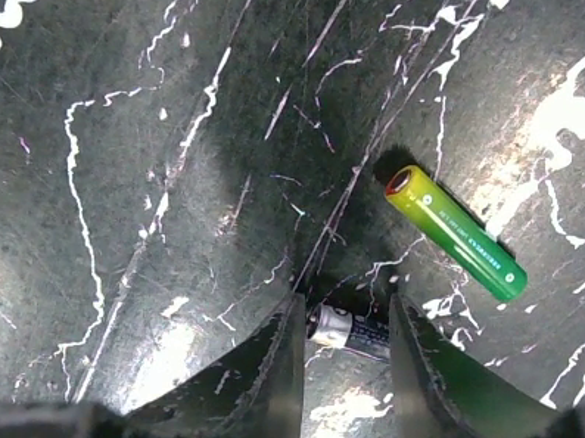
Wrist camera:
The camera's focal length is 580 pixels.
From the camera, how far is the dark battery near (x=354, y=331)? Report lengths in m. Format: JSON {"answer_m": 0.154}
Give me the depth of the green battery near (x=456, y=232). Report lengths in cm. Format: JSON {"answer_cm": 13.2}
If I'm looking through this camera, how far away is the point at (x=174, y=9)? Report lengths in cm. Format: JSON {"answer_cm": 12.1}
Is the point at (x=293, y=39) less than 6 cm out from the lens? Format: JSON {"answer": false}
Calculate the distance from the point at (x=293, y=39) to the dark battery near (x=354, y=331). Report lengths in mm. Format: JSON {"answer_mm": 76}
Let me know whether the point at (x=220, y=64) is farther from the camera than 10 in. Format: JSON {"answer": false}
